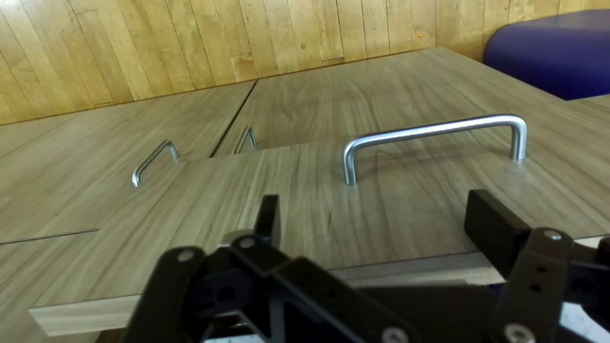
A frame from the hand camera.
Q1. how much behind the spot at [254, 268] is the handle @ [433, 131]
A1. about 134mm

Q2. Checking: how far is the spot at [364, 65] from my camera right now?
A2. about 788mm

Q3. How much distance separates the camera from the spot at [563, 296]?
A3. about 84mm

